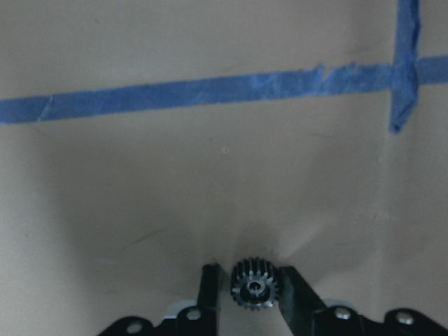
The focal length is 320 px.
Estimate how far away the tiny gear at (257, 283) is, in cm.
14.3
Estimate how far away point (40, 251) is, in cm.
15.4
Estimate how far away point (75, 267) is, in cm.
15.6
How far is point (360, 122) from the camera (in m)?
0.128
